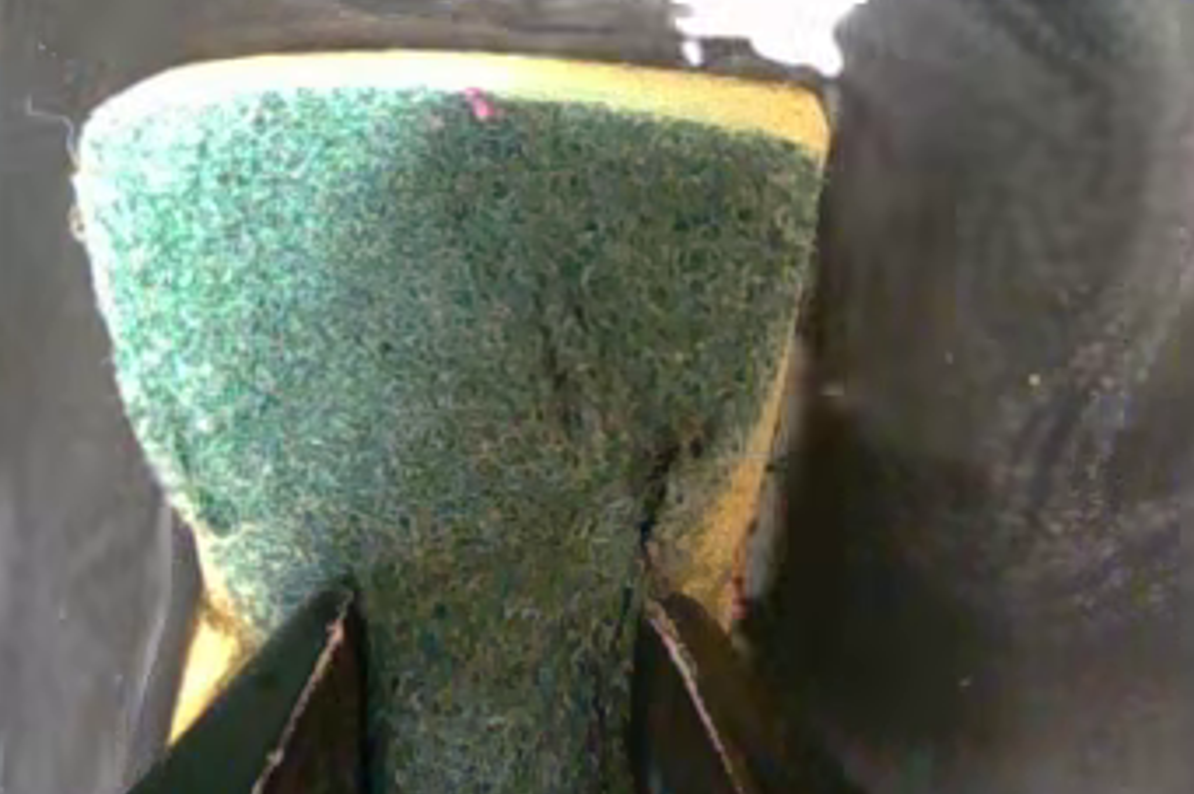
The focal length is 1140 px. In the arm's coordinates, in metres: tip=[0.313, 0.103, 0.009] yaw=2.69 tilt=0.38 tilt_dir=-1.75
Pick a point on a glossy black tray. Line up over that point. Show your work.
Glossy black tray: pixel (1143, 484)
Where the gripper would land: (495, 653)
Offset right in the picture ≈ 0.057 m
Offset up in the picture ≈ 0.012 m
Picture right, in the arm's axes = (cos(yaw), sin(yaw)) = (cos(2.69), sin(2.69)) = (-0.900, 0.436)
Picture up, in the arm's axes = (-sin(yaw), cos(yaw)) = (-0.436, -0.900)
Move = offset right × picture right + offset up × picture up = 0.057 × (-0.900, 0.436) + 0.012 × (-0.436, -0.900) = (-0.057, 0.014) m
New position = tip + move = (0.313, 0.103) + (-0.057, 0.014) = (0.256, 0.117) m
Length of the move = √((-0.057)² + 0.014²) = 0.059 m
Lined up already (within 0.02 m)? 0.059 ≥ 0.02, so no
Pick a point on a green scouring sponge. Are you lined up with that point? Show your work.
Green scouring sponge: pixel (453, 313)
Where the gripper would land: (495, 653)
Offset right in the picture ≈ -0.004 m
Offset up in the picture ≈ 0.028 m
Picture right, in the arm's axes = (cos(yaw), sin(yaw)) = (cos(2.69), sin(2.69)) = (-0.900, 0.436)
Picture up, in the arm's axes = (-sin(yaw), cos(yaw)) = (-0.436, -0.900)
Move = offset right × picture right + offset up × picture up = -0.004 × (-0.900, 0.436) + 0.028 × (-0.436, -0.900) = (-0.009, -0.027) m
New position = tip + move = (0.313, 0.103) + (-0.009, -0.027) = (0.304, 0.076) m
Length of the move = √((-0.009)² + (-0.027)²) = 0.028 m
Lined up (within 0.02 m)? 0.028 ≥ 0.02, so no
